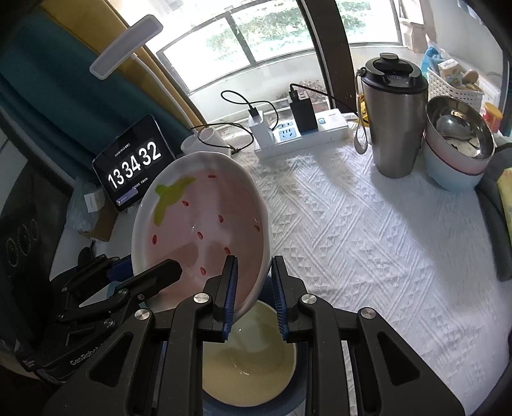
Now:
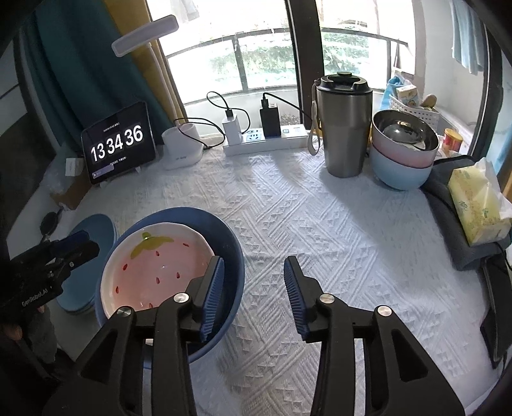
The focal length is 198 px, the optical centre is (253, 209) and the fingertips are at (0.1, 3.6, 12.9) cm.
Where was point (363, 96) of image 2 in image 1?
[420, 93]
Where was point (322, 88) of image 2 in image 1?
[371, 82]
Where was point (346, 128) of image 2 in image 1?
[401, 131]
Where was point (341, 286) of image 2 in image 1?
[401, 312]
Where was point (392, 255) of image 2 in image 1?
[448, 273]
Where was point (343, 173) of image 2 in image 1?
[395, 174]
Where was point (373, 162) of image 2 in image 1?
[427, 160]
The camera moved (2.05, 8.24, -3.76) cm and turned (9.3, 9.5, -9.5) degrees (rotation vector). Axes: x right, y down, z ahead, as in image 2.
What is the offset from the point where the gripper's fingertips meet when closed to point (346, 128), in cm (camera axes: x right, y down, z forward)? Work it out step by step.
In image 1: (401, 131)
Lens distortion: large, but it mostly cancels out here
Without the rotation = (401, 131) rotated by (-9.3, -9.5, 9.5) degrees = (358, 191)
Shift in y = 191 − 128 = 63 px
Pixels from centre = 191 − 209 = -18 px
Depth = (focal length × move down − pixels from centre × move ahead) ÷ shift = (198 × 8.24 − (-18) × (-3.76)) ÷ 63 = (1631.52 − 67.68) ÷ 63 = 1563.84 ÷ 63 = 24.8 cm
Right of the camera ≈ 13.6 cm
Down from the camera ≈ -11.8 cm
Offset = (right, down, depth) − fingertips = (13.6, -11.8, 24.8) − (0.1, 3.6, 12.9) = (13.5, -15.4, 11.9) cm
Would closing now pinch that exact spot? no
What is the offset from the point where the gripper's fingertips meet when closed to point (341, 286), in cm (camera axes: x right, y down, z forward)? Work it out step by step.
In image 1: (401, 312)
Lens distortion: too large to triangulate
Depth by eye ≈ 19.3 cm
Right of the camera ≈ 9.9 cm
Down from the camera ≈ 8.7 cm
Offset = (right, down, depth) − fingertips = (9.9, 8.7, 19.3) − (0.1, 3.6, 12.9) = (9.8, 5.1, 6.4) cm
Would closing now pinch that exact spot? no
